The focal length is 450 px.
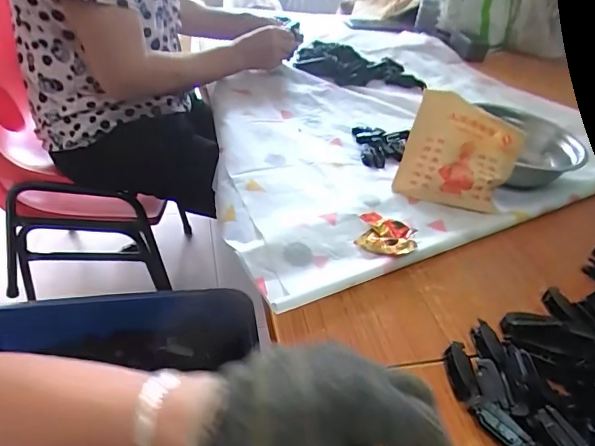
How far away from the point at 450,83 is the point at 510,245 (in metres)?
0.547

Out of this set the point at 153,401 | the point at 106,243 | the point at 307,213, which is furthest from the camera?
the point at 106,243

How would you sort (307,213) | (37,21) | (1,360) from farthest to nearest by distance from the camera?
(37,21) > (307,213) > (1,360)

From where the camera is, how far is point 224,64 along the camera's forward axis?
0.842 metres

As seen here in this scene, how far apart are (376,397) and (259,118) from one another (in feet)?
1.909

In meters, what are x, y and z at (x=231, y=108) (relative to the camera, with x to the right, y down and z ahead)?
(-0.114, -0.196, 0.774)

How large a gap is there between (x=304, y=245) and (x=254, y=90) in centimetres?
46.4

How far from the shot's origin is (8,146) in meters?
0.877

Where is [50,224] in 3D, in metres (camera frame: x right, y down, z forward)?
(-0.504, 0.003, 0.917)

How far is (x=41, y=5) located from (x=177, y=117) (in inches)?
11.31

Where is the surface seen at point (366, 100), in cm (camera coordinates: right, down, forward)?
(12.8, -22.8, 84.1)

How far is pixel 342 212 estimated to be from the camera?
552 millimetres

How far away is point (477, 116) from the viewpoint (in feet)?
1.875

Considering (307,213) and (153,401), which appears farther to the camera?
(307,213)

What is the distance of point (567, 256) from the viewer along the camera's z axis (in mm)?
542

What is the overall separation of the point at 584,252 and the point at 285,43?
636 mm

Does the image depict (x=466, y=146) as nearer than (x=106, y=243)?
Yes

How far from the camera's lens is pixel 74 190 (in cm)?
86.9

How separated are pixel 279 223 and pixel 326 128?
0.900 ft

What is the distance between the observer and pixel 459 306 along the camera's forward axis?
0.465m

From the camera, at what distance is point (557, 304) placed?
1.544 feet

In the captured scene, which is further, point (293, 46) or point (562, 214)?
point (293, 46)

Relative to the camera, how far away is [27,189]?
865mm
